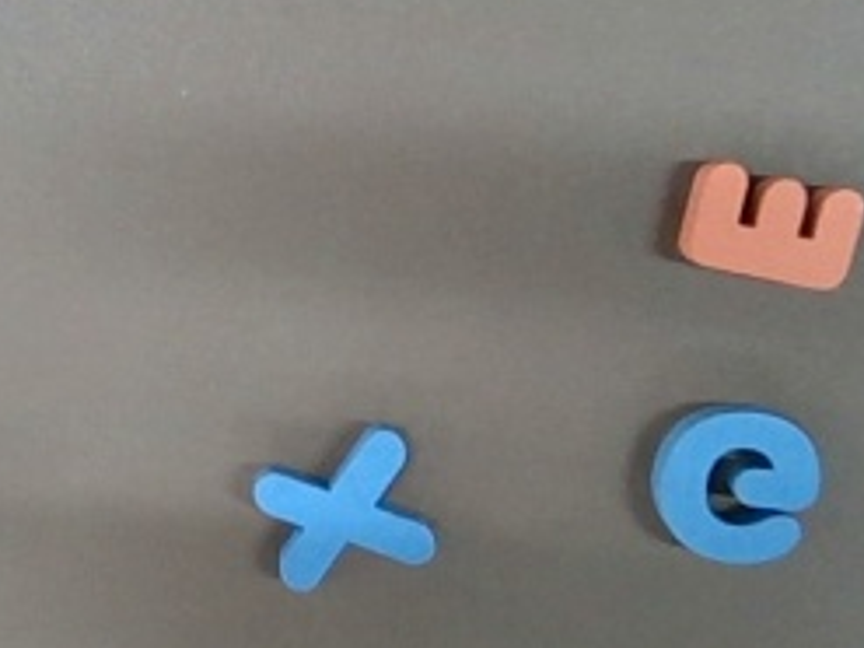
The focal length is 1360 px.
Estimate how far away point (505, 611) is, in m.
0.284
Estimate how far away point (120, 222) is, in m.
0.270
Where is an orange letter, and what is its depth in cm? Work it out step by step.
Pixel: (788, 236)
Edge pixels: (688, 208), (855, 245)
Size in the image = √((855 − 688)² + (245 − 208)²) = 171 px
Actual size ≈ 3.4 cm
Distance from the camera = focal length × actual size / size in the image = 1360 × 3.4 / 171 = 27.0 cm
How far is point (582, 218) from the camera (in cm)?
26.9
